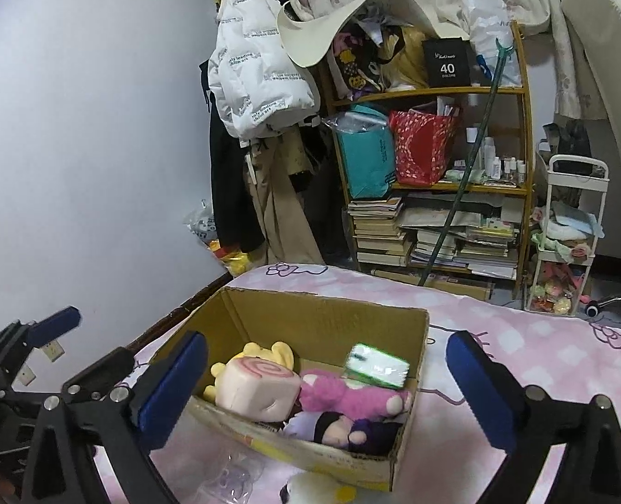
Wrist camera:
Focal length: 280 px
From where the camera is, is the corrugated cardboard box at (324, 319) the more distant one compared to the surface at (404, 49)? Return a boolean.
false
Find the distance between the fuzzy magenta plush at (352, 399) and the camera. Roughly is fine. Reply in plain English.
About 9 inches from the camera.
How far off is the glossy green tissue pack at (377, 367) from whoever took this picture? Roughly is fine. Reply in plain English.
About 9 inches from the camera.
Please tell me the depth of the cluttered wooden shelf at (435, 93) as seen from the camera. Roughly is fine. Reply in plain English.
The depth is 28 inches.
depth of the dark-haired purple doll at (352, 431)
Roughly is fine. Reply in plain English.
Somewhere near 8 inches.
